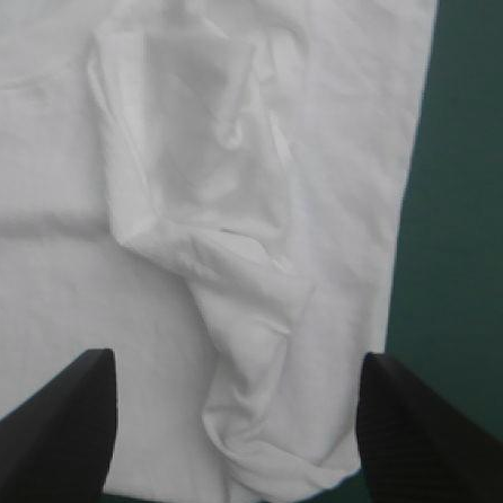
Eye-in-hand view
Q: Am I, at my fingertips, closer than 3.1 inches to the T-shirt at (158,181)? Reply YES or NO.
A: NO.
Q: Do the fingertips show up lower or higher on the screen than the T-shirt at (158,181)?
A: Lower.
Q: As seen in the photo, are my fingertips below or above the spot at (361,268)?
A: Below.
